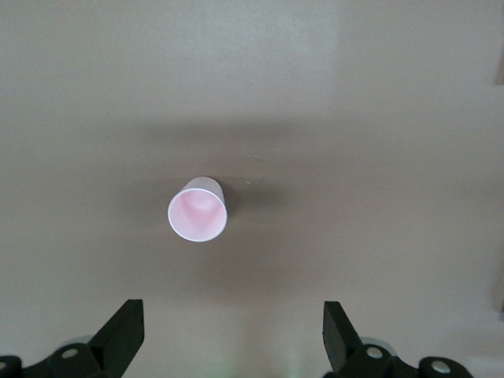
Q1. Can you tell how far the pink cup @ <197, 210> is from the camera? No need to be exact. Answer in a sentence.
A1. I'd say 47 centimeters.

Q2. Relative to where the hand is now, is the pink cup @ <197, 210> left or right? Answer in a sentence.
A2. It's left for the pink cup @ <197, 210>.

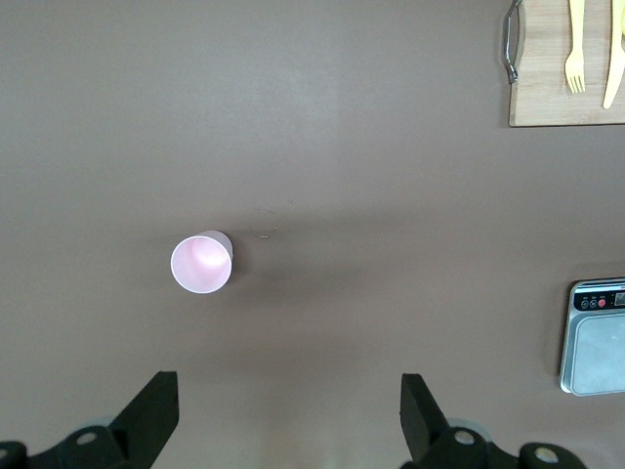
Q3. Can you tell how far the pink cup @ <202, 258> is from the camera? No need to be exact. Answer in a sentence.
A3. I'd say 55 centimeters.

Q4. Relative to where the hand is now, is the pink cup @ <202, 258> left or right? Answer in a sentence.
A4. It's left for the pink cup @ <202, 258>.

